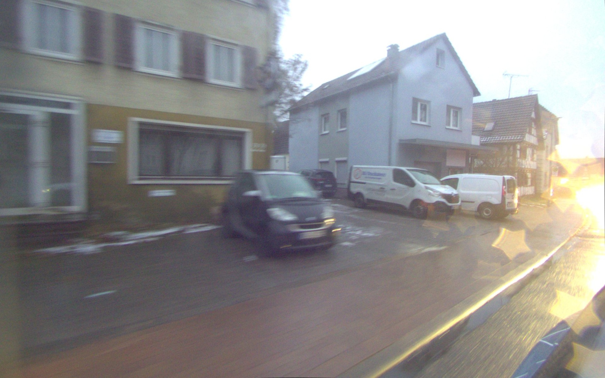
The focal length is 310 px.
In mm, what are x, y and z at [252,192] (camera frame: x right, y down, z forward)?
(-864, 136, 5846)

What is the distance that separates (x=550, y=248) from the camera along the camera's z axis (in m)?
7.32

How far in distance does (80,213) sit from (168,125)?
9.66 feet

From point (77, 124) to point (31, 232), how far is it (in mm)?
2458

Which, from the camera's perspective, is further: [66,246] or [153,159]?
[153,159]

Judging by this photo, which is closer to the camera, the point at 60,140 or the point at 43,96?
the point at 43,96

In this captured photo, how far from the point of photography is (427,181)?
468 inches

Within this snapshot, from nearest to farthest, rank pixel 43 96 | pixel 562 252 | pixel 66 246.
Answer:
pixel 66 246 → pixel 43 96 → pixel 562 252

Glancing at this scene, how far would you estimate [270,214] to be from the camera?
545 centimetres

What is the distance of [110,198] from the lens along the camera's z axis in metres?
7.66

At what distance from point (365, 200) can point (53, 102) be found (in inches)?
444

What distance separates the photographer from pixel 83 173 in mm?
6982

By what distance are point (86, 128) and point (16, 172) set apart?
2422mm

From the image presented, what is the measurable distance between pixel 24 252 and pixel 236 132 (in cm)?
569

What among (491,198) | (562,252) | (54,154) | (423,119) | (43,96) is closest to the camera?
(43,96)

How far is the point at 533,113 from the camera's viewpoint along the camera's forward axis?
25723 mm

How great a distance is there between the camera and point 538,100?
27357 millimetres

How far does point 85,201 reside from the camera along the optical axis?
24.3ft

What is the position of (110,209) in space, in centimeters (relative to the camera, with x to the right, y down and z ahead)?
(-460, 56, 766)

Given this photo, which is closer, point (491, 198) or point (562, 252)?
point (562, 252)

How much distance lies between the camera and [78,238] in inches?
226

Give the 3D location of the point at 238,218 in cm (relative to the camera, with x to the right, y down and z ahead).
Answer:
(-127, 67, 660)

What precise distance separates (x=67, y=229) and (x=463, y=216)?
12.9m
